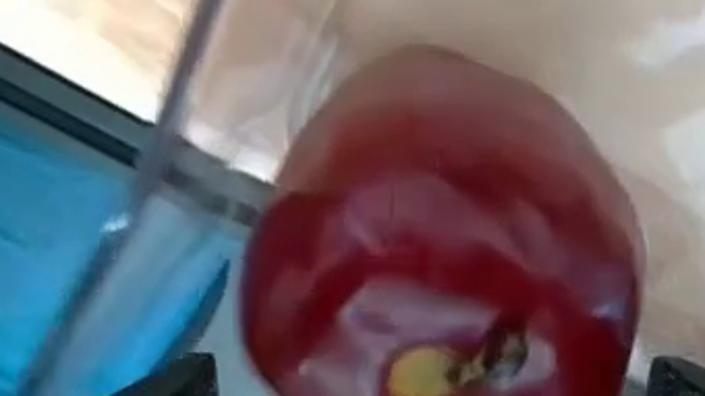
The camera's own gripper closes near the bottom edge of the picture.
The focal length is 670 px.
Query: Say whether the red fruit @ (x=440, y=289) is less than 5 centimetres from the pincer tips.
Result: Yes
